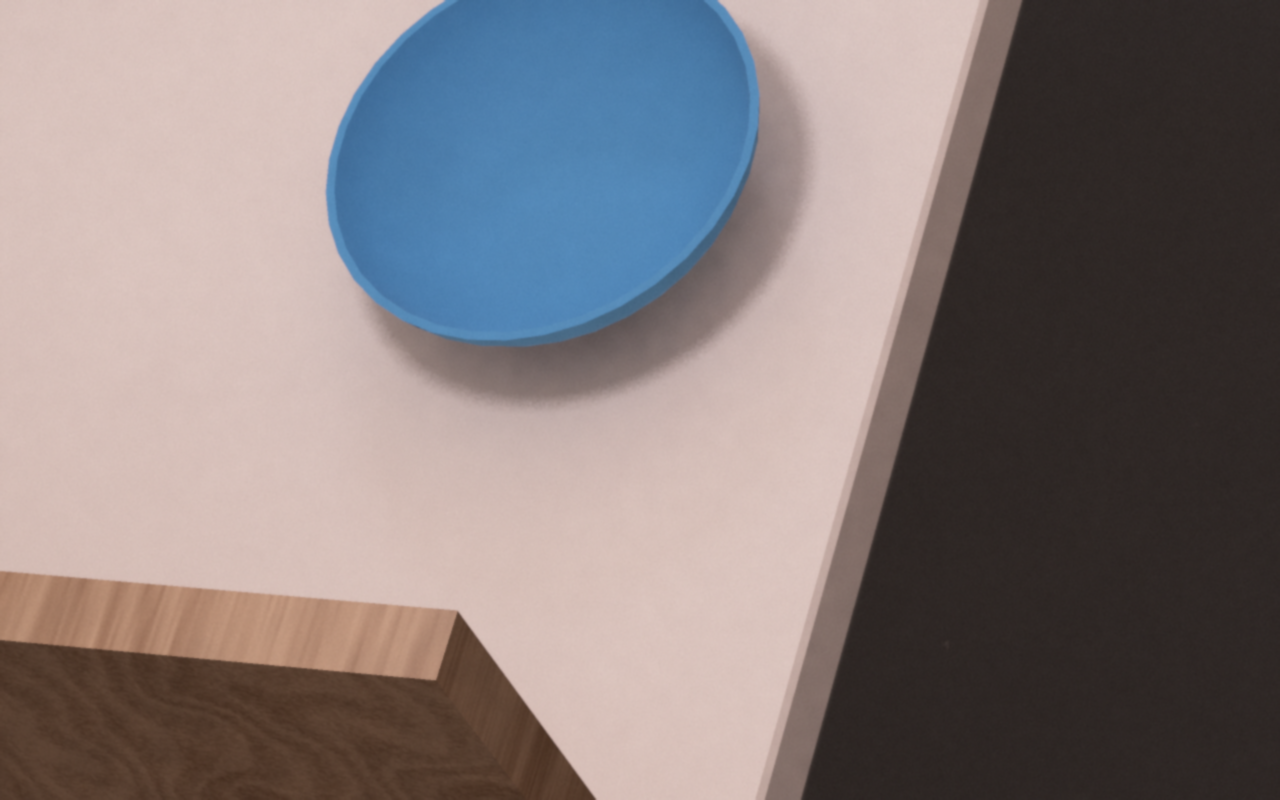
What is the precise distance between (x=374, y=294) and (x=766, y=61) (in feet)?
0.49

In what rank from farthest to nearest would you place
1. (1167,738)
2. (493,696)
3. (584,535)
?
(1167,738) > (584,535) > (493,696)

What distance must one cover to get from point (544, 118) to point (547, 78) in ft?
0.04

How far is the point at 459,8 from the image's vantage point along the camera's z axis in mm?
1739

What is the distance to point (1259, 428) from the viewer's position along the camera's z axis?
7.627 feet

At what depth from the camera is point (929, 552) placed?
2.35 metres

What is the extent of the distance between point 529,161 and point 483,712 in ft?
1.24

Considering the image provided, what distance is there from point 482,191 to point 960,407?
2.220ft

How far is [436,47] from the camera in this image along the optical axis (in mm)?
1742

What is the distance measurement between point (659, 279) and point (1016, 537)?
70.8 centimetres

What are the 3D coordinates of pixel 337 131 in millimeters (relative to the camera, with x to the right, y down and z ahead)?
(-96, -85, 1725)

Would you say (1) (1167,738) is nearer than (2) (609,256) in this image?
No

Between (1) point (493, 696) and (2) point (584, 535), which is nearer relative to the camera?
(1) point (493, 696)

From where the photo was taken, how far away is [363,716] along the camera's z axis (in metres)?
1.40

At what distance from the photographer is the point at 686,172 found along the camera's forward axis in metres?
1.71

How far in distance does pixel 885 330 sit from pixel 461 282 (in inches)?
5.63

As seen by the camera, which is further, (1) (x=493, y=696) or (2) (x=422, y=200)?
(2) (x=422, y=200)

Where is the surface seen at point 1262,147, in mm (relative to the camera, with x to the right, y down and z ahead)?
(274, -111, 2400)

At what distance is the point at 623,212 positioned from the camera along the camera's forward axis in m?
1.71

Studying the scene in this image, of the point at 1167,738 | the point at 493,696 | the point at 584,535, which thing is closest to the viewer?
the point at 493,696

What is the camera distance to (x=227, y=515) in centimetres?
170.7

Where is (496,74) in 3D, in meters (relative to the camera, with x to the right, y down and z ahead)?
(-0.046, -0.104, 1.746)

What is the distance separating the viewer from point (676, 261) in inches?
65.12
